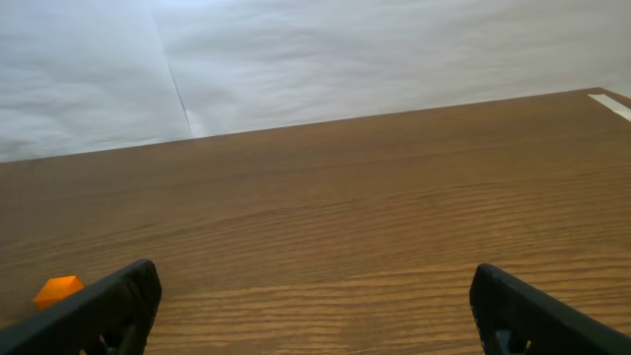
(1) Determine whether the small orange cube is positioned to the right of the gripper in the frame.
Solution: no
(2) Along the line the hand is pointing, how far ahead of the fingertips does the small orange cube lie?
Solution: ~0.145 m
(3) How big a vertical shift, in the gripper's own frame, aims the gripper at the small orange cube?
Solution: down by 0.162 m
